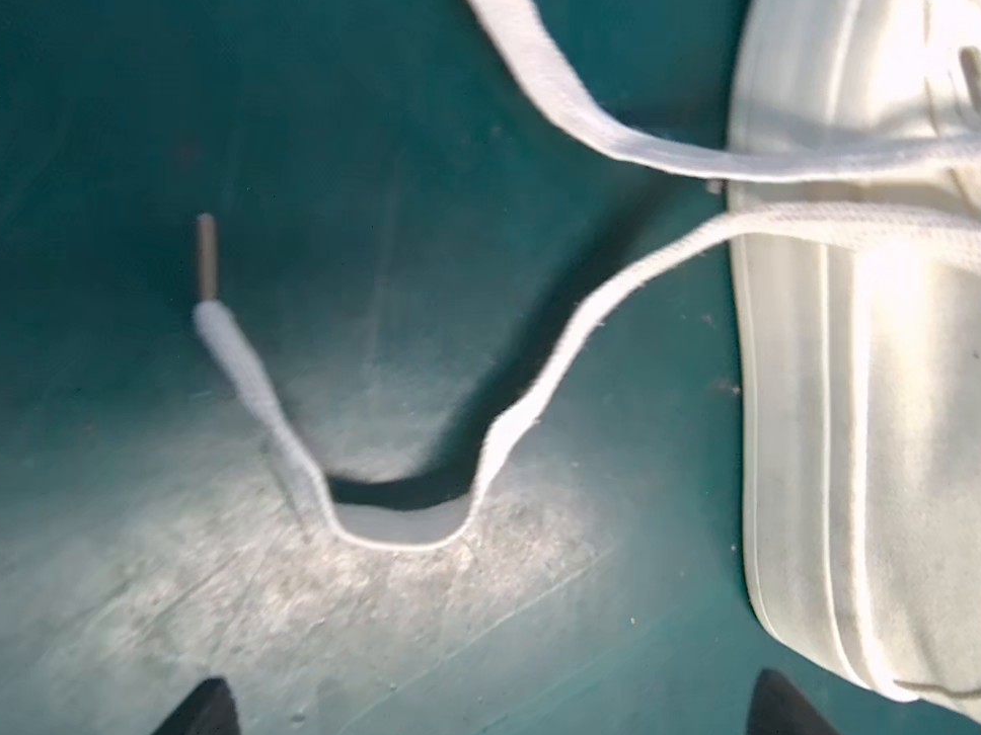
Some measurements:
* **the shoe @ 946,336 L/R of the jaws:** Right
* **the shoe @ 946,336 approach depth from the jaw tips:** 88 mm
